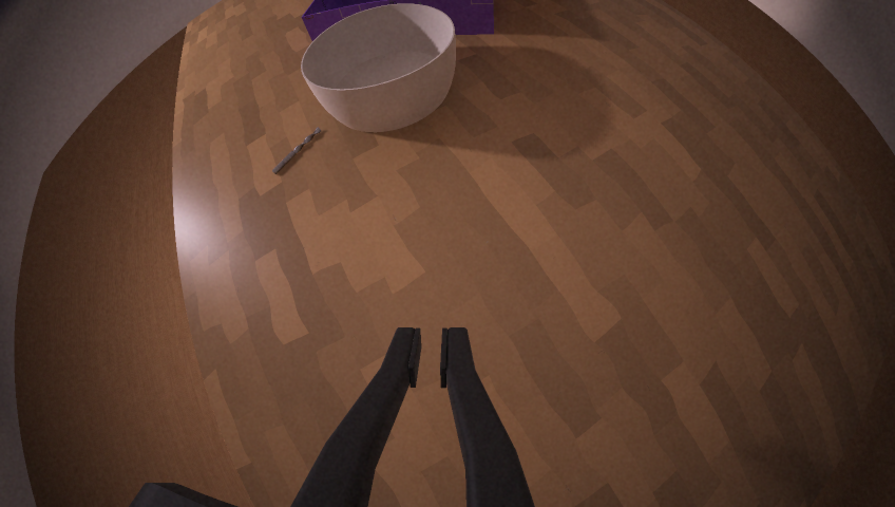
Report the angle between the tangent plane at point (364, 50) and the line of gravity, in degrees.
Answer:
approx. 15°
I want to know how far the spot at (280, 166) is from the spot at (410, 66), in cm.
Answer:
approx. 18.8 cm
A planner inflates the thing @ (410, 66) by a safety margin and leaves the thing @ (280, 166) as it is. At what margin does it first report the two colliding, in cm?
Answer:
approx. 2.0 cm
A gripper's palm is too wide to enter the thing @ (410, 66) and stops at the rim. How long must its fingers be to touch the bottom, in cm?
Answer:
approx. 6.5 cm
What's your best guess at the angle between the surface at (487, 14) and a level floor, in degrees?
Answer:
approx. 90°
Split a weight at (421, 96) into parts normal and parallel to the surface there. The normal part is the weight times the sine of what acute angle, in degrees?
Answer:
approx. 7°
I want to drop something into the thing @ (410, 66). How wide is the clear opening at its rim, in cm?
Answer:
approx. 15.6 cm
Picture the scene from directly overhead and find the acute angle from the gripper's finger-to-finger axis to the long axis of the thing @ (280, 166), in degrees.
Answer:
approx. 49°
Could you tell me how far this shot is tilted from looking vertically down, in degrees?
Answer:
approx. 23°
